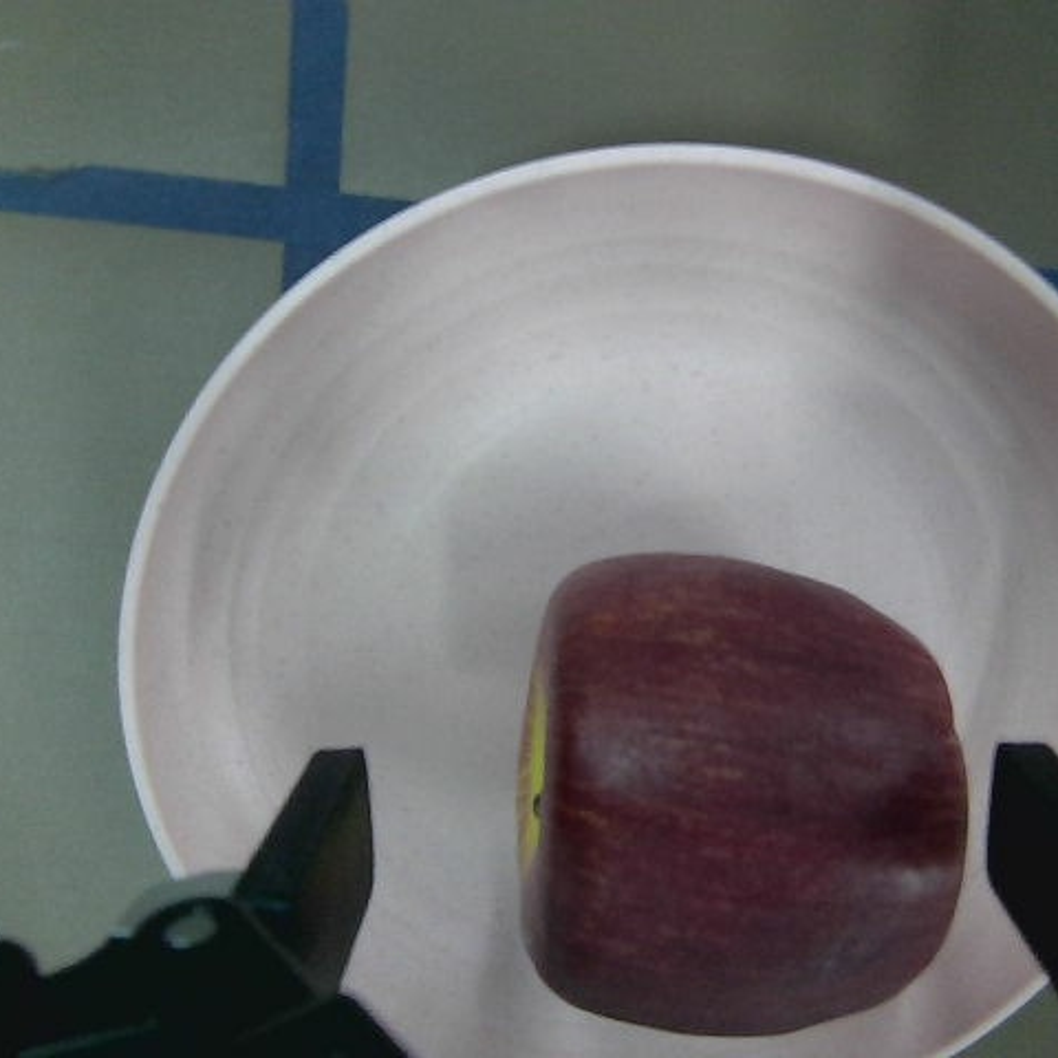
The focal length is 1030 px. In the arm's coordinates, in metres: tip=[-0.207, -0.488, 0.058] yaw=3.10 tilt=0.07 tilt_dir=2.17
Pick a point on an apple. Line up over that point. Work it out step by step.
Apple: at (743, 787)
Spot straight below the gripper: (676, 775)
Error right in the image ≈ 0.007 m
Error up in the image ≈ 0.009 m
Image right, in the arm's axes = (cos(yaw), sin(yaw)) = (cos(3.10), sin(3.10)) = (-0.999, 0.042)
Image up, in the arm's axes = (-sin(yaw), cos(yaw)) = (-0.042, -0.999)
Move = error right · image right + error up · image up = 0.007 · (-0.999, 0.042) + 0.009 · (-0.042, -0.999) = (-0.007, -0.009) m
New position = tip + move = (-0.207, -0.488) + (-0.007, -0.009) = (-0.214, -0.497) m
Length of the move = √((-0.007)² + (-0.009)²) = 0.011 m
Lined up before the move (within 0.02 m)? 0.011 < 0.02, so yes
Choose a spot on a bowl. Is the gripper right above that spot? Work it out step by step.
Bowl: at (668, 347)
Spot straight below the gripper: (676, 775)
Error right in the image ≈ 0.003 m
Error up in the image ≈ 0.061 m
Image right, in the arm's axes = (cos(yaw), sin(yaw)) = (cos(3.10), sin(3.10)) = (-0.999, 0.042)
Image up, in the arm's axes = (-sin(yaw), cos(yaw)) = (-0.042, -0.999)
Move = error right · image right + error up · image up = 0.003 · (-0.999, 0.042) + 0.061 · (-0.042, -0.999) = (-0.006, -0.061) m
New position = tip + move = (-0.207, -0.488) + (-0.006, -0.061) = (-0.213, -0.549) m
Length of the move = √((-0.006)² + (-0.061)²) = 0.061 m
Lined up (within 0.02 m)? 0.061 ≥ 0.02, so no
